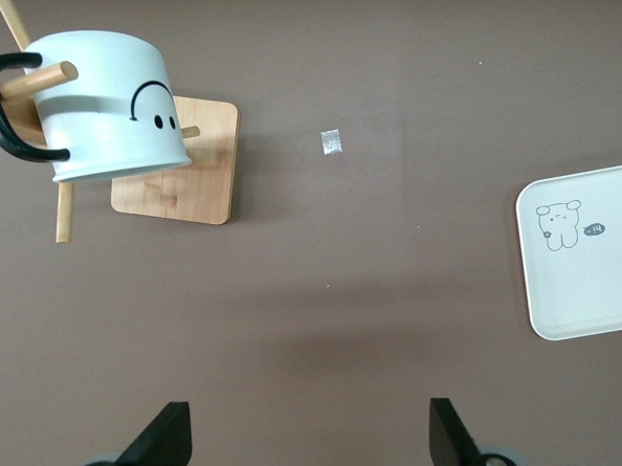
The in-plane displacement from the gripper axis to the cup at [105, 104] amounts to 13.2 cm to the left and 14.7 cm up.
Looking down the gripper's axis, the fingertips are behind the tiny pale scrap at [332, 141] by 38.6 cm.
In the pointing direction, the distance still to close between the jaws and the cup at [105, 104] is 9.4 cm.
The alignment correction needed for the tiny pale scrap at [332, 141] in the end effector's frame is 0.2 cm to the right and 17.9 cm up.
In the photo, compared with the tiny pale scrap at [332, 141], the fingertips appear lower.
